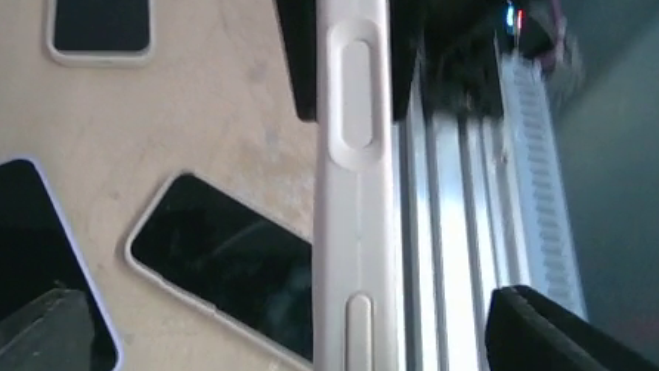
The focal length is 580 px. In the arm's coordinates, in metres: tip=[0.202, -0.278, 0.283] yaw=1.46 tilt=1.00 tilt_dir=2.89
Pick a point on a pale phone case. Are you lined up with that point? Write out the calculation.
Pale phone case: at (197, 303)
Where the gripper would land if it went straight down: (287, 321)
Error right in the image: about 0.001 m
Error up in the image: about 0.062 m
Image right, in the arm's axes = (cos(yaw), sin(yaw)) = (cos(1.46), sin(1.46)) = (0.111, 0.994)
Image up, in the arm's axes = (-sin(yaw), cos(yaw)) = (-0.994, 0.111)
Move = error right * image right + error up * image up = 0.001 * (0.111, 0.994) + 0.062 * (-0.994, 0.111) = (-0.062, 0.008) m
New position = tip + move = (0.202, -0.278) + (-0.062, 0.008) = (0.140, -0.270) m
Length of the move = sqrt((-0.062)^2 + 0.008^2) = 0.063 m
Lined up (within 0.02 m)? 0.063 >= 0.02, so no
